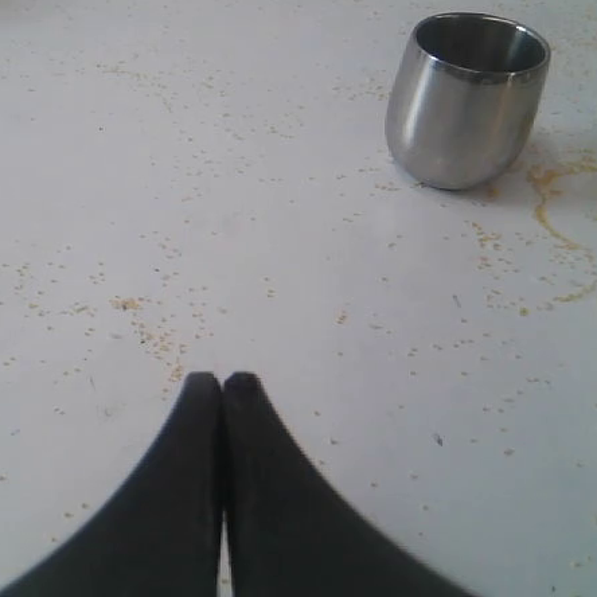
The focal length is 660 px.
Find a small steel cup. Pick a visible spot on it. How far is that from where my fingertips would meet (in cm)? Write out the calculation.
Where the fingertips would meet: pixel (220, 420), depth ≈ 12.0 cm
Small steel cup: pixel (467, 101), depth ≈ 32.5 cm
Ahead = object depth - fingertip depth = 32.5 - 12.0 = 20.5 cm
Right of the fingertips ≈ 12.3 cm
Down from the fingertips ≈ -10.2 cm
Distance = √(ahead² + right² + down²) = √(20.5² + 12.3² + (-10.2)²) = 26.0 cm
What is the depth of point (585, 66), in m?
0.48
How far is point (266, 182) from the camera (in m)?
0.37
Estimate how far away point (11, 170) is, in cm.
38.3
